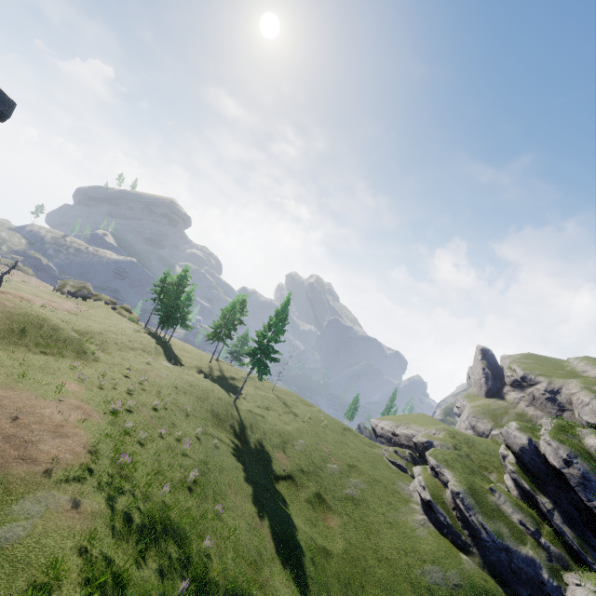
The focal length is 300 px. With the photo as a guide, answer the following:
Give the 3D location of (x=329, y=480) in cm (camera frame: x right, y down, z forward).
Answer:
(338, 1970, 3225)

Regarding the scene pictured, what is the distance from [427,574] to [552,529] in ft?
44.5

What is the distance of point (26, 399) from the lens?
1689 cm

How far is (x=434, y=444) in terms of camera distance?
43469 millimetres

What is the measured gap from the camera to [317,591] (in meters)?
19.5

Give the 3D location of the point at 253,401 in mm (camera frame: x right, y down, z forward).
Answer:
(-6536, 15342, 44031)

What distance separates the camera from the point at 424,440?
44875 mm

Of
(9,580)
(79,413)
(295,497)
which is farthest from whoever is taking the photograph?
(295,497)

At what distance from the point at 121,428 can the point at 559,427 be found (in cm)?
4186

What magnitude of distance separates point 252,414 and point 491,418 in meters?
47.3

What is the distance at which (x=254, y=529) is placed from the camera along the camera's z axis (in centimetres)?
2000

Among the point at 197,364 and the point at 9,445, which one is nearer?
the point at 9,445

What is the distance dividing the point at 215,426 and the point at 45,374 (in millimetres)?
15258

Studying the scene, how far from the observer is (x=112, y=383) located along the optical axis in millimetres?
25266

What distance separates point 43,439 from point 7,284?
157 feet

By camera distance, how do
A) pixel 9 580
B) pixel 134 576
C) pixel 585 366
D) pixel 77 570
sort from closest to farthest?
pixel 9 580 < pixel 77 570 < pixel 134 576 < pixel 585 366

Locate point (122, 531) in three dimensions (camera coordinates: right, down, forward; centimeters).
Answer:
(-719, 956, 1221)

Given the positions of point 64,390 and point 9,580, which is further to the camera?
point 64,390

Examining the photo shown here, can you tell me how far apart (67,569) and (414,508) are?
110 ft

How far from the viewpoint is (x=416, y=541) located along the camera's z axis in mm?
27578

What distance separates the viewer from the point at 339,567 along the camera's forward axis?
22719 mm

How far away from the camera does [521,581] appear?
25.8 m

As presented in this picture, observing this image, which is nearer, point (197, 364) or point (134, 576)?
point (134, 576)
